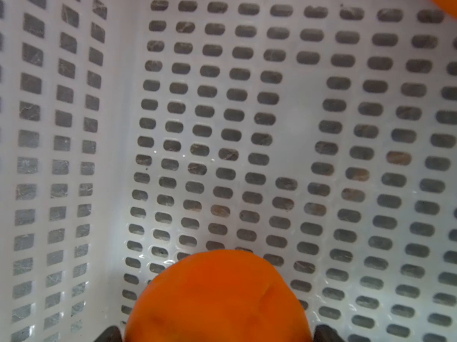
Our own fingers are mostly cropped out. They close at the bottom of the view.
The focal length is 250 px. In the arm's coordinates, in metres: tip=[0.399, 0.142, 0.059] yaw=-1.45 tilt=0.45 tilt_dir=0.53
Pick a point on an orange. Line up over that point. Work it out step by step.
Orange: at (218, 336)
Going straight down, the gripper lands at: (221, 337)
Error right in the picture ≈ 0.002 m
Error up in the picture ≈ 0.010 m
Picture right, in the arm's axes = (cos(yaw), sin(yaw)) = (cos(-1.45), sin(-1.45)) = (0.121, -0.993)
Picture up, in the arm's axes = (-sin(yaw), cos(yaw)) = (0.993, 0.121)
Move = error right × picture right + error up × picture up = 0.002 × (0.121, -0.993) + 0.010 × (0.993, 0.121) = (0.010, -0.001) m
Goal = tip + move = (0.399, 0.142) + (0.010, -0.001) = (0.409, 0.141) m
Length of the move = √(0.010² + (-0.001)²) = 0.010 m
Lined up already (within 0.02 m)? 0.010 < 0.02, so yes
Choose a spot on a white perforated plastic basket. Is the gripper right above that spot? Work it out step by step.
White perforated plastic basket: at (105, 126)
Going straight down, the gripper lands at: (221, 337)
Error right in the picture ≈ -0.072 m
Error up in the picture ≈ 0.083 m
Picture right, in the arm's axes = (cos(yaw), sin(yaw)) = (cos(-1.45), sin(-1.45)) = (0.121, -0.993)
Picture up, in the arm's axes = (-sin(yaw), cos(yaw)) = (0.993, 0.121)
Move = error right × picture right + error up × picture up = -0.072 × (0.121, -0.993) + 0.083 × (0.993, 0.121) = (0.074, 0.082) m
Goal = tip + move = (0.399, 0.142) + (0.074, 0.082) = (0.473, 0.224) m
Length of the move = √(0.074² + 0.082²) = 0.110 m
Lined up (within 0.02 m)? 0.110 ≥ 0.02, so no
